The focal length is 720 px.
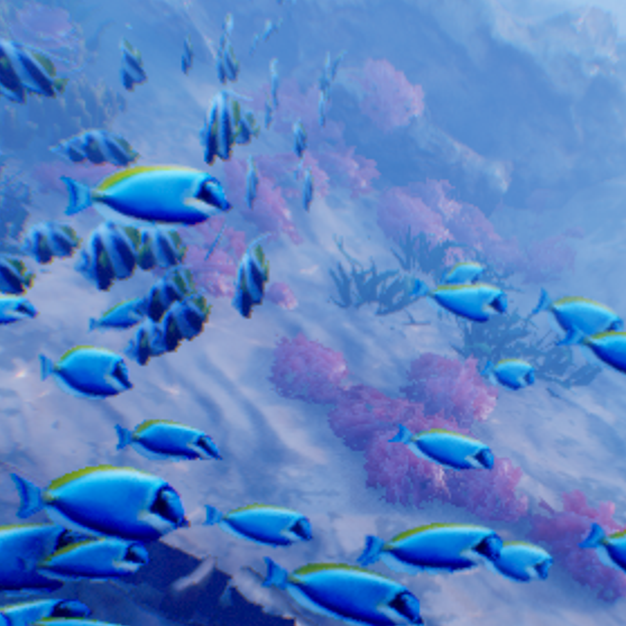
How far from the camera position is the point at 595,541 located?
9.02ft

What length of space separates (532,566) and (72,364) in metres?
3.78

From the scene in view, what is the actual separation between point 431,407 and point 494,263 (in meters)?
5.78

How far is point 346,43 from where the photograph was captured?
53.1 ft

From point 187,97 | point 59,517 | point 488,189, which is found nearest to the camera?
point 59,517

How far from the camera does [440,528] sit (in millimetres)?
2467

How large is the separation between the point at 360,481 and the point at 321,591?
18.7ft

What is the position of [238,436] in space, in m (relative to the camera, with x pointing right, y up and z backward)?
(-0.86, -1.56, -9.07)

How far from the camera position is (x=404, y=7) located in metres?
16.3

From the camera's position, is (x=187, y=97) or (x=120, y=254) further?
(x=187, y=97)

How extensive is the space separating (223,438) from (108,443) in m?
1.28

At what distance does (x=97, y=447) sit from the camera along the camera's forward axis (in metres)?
8.35

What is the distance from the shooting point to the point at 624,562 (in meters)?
2.75

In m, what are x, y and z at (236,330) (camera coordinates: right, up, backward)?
(-0.99, -0.33, -10.72)

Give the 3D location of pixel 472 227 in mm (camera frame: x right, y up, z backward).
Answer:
(3390, 1720, -15115)

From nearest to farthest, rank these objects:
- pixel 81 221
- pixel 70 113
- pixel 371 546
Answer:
pixel 371 546
pixel 81 221
pixel 70 113

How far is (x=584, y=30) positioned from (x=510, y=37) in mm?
3013

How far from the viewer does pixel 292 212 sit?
43.4ft

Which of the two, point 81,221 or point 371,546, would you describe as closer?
point 371,546

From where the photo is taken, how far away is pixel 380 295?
40.5ft

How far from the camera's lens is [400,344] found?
11.7m

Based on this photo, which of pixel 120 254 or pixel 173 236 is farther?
pixel 173 236

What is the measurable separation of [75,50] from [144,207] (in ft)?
36.9
